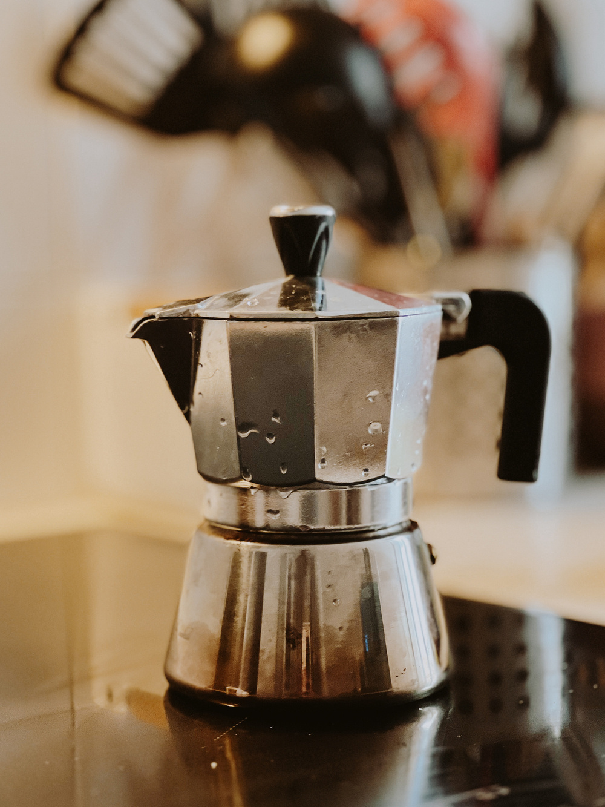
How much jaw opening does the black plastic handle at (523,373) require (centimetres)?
3.5cm.
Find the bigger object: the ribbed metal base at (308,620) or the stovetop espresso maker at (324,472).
The stovetop espresso maker.
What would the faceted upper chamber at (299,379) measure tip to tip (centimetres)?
9.0cm.
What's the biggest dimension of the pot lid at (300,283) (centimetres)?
8.7cm.
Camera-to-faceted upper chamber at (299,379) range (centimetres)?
38.8cm.
